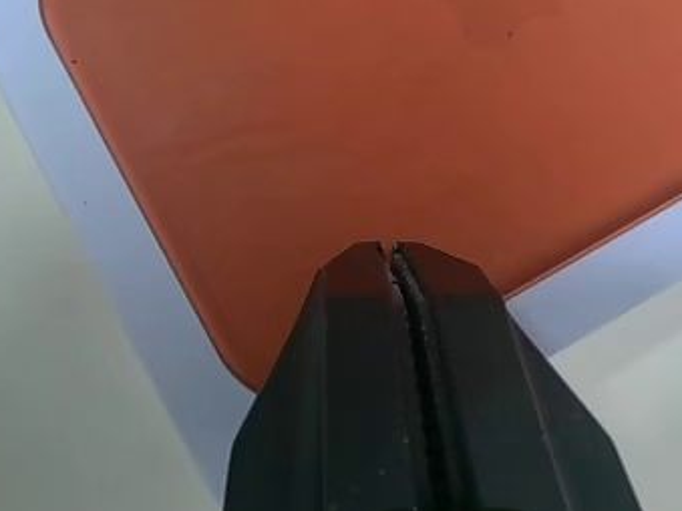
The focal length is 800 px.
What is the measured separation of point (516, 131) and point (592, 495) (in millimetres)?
59

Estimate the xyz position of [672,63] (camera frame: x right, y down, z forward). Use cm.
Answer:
(4.7, -2.7, 11.1)

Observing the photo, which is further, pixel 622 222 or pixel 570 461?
pixel 622 222

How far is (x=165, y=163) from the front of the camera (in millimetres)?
104

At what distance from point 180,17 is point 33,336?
59mm

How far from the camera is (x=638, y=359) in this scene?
0.129 metres

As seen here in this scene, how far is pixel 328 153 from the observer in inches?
4.23

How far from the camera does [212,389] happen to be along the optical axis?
0.098 metres

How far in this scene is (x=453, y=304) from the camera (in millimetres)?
75

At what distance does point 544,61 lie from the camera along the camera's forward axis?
111 mm

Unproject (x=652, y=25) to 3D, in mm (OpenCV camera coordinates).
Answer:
(44, -33, 112)

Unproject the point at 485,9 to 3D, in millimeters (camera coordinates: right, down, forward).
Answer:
(21, -35, 112)

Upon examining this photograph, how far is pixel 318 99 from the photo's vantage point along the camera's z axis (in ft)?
0.356

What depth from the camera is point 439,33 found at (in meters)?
0.111

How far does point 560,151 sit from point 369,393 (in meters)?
0.056

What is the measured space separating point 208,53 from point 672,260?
0.219 feet

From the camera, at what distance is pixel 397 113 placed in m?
0.109

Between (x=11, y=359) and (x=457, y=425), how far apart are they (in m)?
0.090

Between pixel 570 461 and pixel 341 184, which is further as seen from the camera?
pixel 341 184

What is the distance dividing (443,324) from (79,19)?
0.220ft
